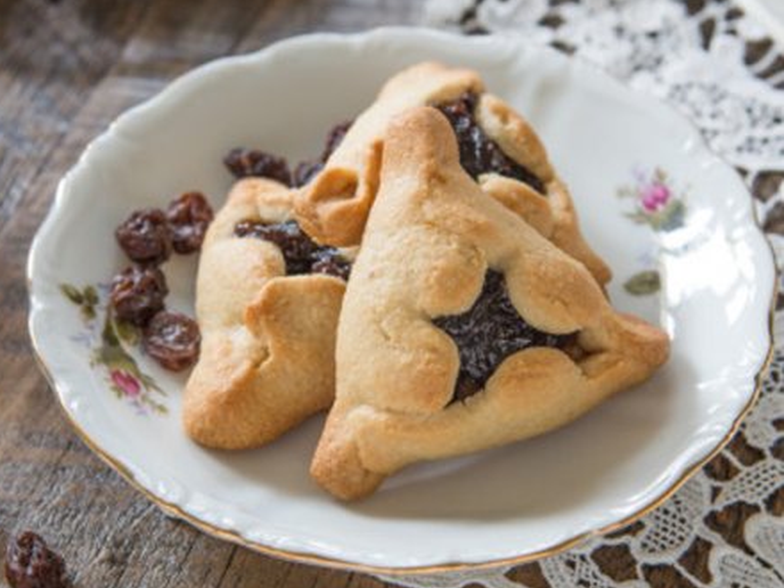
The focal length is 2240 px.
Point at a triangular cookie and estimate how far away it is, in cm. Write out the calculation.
Location: (476, 302)
Edges: (448, 123), (451, 455)
Size in the image = √((451 − 448)² + (455 − 123)²) = 332 px
Physical size ≈ 6.7 cm
Depth = focal length × physical size / size in the image = 2240 × 6.7 / 332 = 45.2 cm
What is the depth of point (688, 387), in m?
0.467
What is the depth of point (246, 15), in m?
0.595
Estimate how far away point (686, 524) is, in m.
0.466
